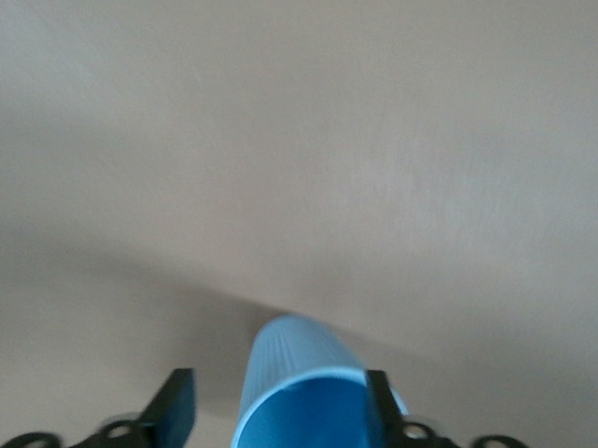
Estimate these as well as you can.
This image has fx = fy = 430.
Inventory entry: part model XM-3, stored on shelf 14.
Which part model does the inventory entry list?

The entry lists part model XM-3.

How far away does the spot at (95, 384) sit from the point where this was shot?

0.267 meters.

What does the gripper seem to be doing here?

It seems to be picking up or putting down a blue cup.

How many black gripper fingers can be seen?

Two.

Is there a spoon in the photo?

No, there is no spoon in view.

